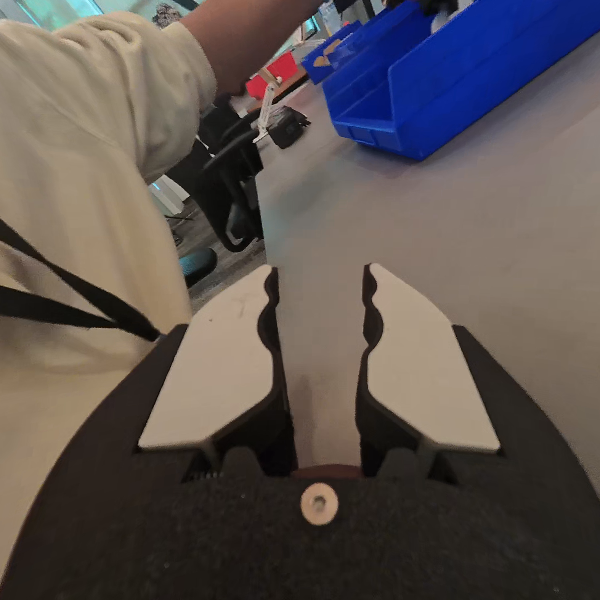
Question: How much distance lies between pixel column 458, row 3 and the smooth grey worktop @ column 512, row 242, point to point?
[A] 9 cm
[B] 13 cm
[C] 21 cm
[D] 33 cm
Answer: D

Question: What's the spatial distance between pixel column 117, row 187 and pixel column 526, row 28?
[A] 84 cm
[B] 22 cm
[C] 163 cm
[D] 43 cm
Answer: D

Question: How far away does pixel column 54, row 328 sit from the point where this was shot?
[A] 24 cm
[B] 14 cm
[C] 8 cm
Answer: A

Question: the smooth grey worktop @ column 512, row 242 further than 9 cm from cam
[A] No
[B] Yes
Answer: B

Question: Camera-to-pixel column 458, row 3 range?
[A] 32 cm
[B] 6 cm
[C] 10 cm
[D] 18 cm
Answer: A

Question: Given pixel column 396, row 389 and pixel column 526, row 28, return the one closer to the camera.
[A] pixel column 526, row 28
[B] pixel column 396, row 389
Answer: B

